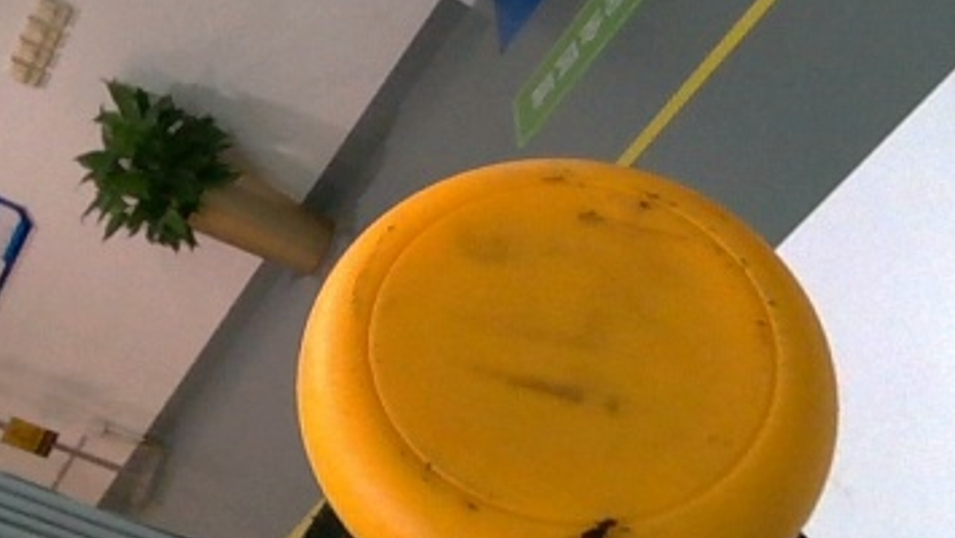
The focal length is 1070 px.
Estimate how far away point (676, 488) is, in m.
0.07
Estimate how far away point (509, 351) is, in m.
0.07
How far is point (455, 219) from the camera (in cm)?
8.0
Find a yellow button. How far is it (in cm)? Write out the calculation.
Position in the image: (568, 380)
Edges: (299, 399), (832, 399)
Size in pixels = 832 - 299 = 533 px
True size ≈ 3.7 cm
Distance from the camera = focal length · true size / size in pixels = 1070 · 3.7 / 533 = 7.4 cm
